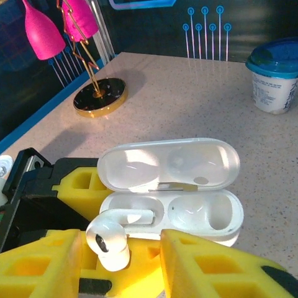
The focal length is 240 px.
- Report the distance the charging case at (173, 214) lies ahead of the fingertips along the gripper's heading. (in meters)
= 0.014
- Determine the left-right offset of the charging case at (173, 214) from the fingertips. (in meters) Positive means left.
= -0.023
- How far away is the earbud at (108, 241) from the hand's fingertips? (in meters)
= 0.005
